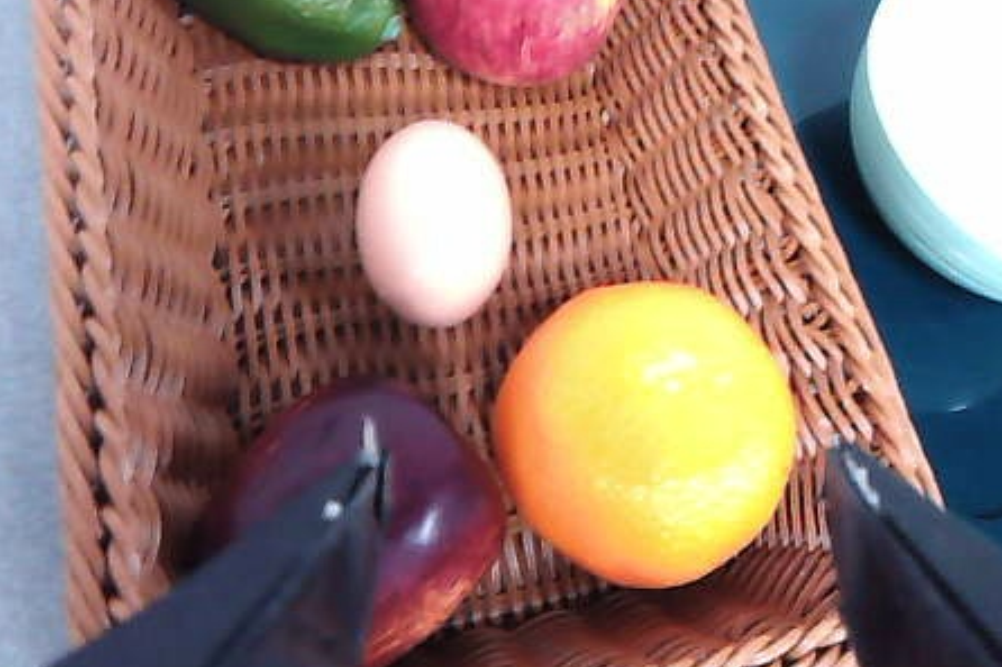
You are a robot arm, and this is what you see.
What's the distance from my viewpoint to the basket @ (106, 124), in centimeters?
Depth: 25.5 cm.
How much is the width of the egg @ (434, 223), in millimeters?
My estimate is 42 mm.
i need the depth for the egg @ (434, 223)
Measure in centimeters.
27.3 cm from the camera.
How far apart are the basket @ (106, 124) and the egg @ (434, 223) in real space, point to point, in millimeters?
84 mm or so.
